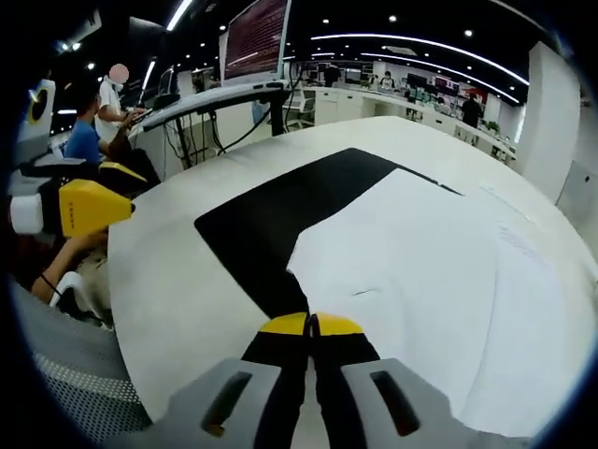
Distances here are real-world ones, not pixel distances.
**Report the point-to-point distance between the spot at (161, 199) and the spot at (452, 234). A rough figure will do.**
About 39 cm

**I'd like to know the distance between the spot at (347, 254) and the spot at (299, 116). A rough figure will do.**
About 325 cm

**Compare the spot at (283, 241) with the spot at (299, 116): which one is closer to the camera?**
The spot at (283, 241)

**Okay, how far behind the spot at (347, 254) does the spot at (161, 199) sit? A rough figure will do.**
About 8 cm

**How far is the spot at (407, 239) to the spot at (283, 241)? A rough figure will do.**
About 12 cm

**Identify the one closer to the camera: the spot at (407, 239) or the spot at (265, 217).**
The spot at (407, 239)

